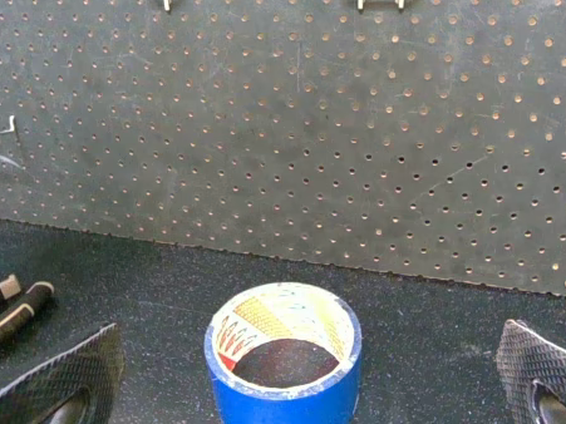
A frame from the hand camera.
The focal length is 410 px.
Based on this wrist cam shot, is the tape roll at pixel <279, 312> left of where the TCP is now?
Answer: yes
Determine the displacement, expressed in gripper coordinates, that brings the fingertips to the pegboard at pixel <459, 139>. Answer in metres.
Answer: right: 0.109 metres / down: 0.033 metres / forward: 0.227 metres
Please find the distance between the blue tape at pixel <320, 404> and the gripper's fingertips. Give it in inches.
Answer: 5.2 inches
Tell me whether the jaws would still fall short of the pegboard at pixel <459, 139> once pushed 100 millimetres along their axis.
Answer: yes
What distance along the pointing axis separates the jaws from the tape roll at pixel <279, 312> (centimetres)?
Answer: 13.5 centimetres
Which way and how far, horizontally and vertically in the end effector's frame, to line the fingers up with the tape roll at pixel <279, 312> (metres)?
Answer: left: 0.025 metres / down: 0.123 metres
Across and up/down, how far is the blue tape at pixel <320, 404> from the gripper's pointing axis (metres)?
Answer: right: 0.003 metres / down: 0.116 metres
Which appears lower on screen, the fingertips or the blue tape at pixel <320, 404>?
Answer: the blue tape at pixel <320, 404>
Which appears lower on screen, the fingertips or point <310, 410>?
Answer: point <310, 410>
